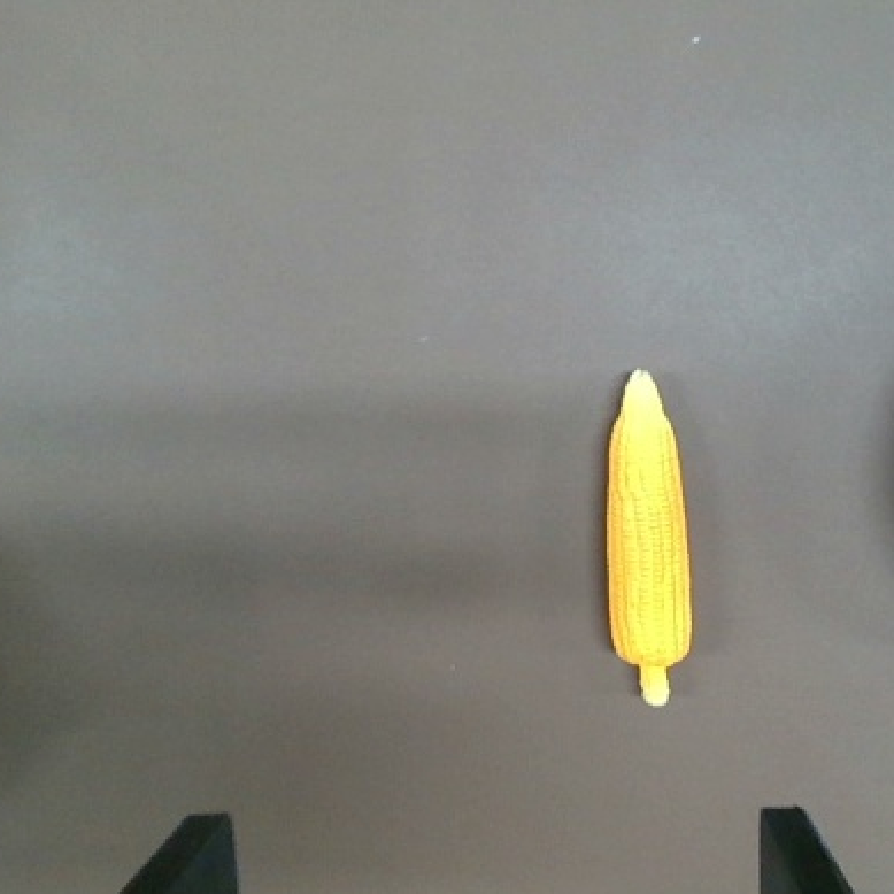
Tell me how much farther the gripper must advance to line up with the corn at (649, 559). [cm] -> 36
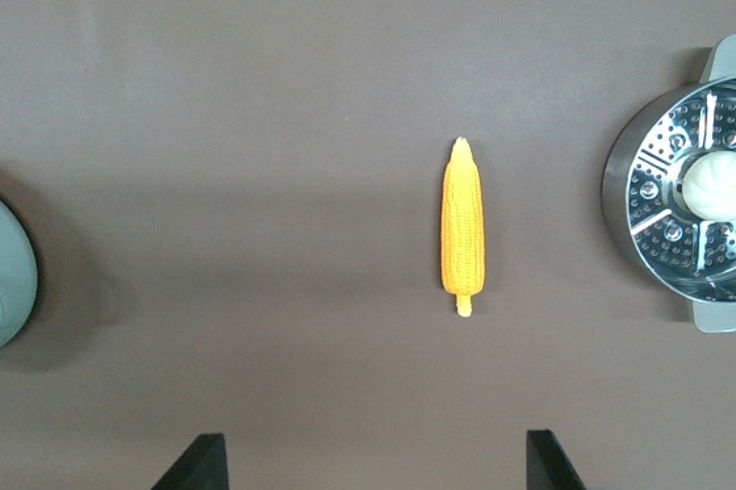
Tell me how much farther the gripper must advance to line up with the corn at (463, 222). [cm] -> 42
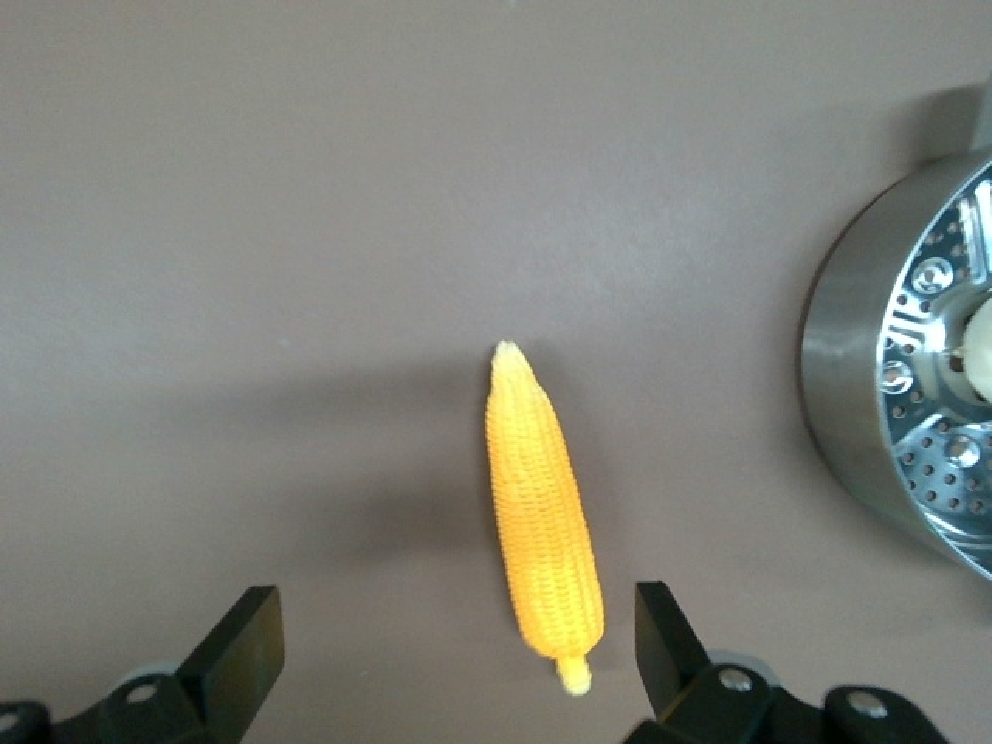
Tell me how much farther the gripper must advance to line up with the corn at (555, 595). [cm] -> 14
